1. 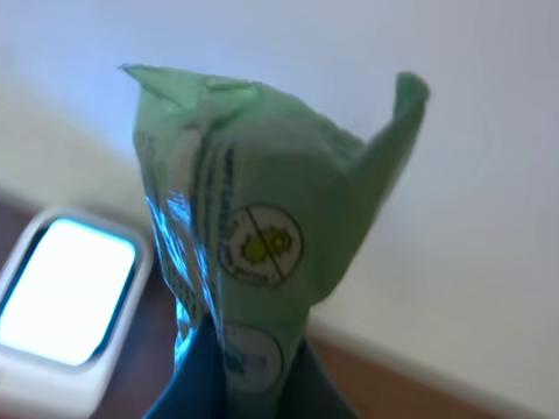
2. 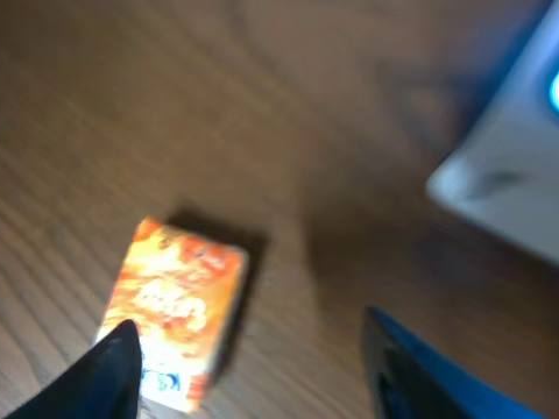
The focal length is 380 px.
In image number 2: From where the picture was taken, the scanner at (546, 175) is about 5.9 inches away.
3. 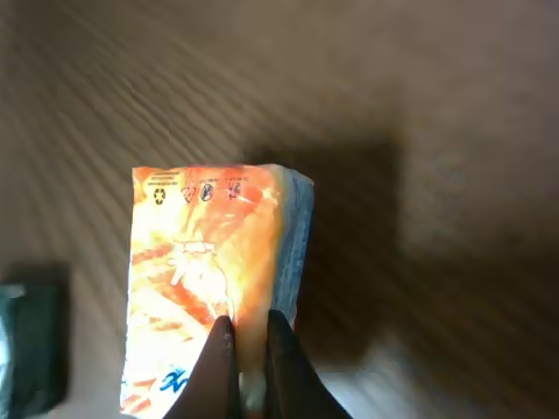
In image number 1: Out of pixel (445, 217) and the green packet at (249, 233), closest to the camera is the green packet at (249, 233).
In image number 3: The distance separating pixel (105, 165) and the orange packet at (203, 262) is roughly 4.4 inches.
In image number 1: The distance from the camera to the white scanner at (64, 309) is 9.2 inches.
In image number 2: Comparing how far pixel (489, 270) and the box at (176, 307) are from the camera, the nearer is the box at (176, 307).
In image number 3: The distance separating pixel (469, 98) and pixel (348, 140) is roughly 1.4 inches.
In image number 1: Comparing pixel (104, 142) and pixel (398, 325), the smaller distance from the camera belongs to pixel (104, 142).
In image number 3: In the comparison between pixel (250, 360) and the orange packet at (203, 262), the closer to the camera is pixel (250, 360).
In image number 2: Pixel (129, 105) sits 8.5 inches from the camera.
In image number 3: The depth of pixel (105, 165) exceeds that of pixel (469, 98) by 2.6 inches.
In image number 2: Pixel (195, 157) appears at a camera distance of 8.2 inches.
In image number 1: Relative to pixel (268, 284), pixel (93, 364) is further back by 6.4 inches.
